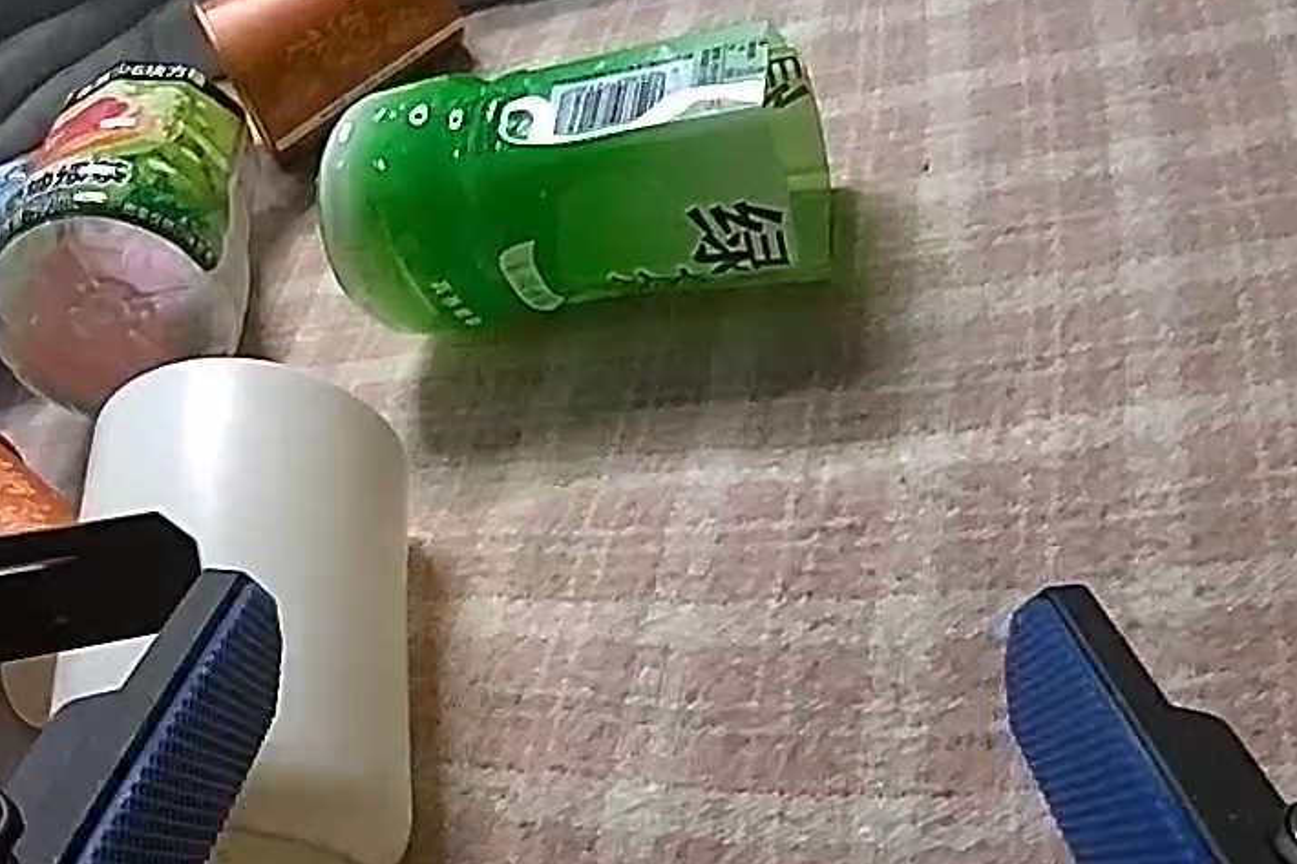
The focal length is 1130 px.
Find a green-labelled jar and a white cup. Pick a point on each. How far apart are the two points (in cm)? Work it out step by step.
Green-labelled jar: pixel (479, 203), depth ≈ 25.4 cm
White cup: pixel (276, 466), depth ≈ 20.9 cm
Offset across the image ≈ 6.4 cm
Depth offset = 25.4 - 20.9 = 4.5 cm
Distance = √(offset across the image² + depth offset²) = √(6.4² + 4.5²) = 7.8 cm
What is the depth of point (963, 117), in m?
0.284
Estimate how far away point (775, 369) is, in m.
0.256
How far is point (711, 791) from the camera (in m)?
0.192
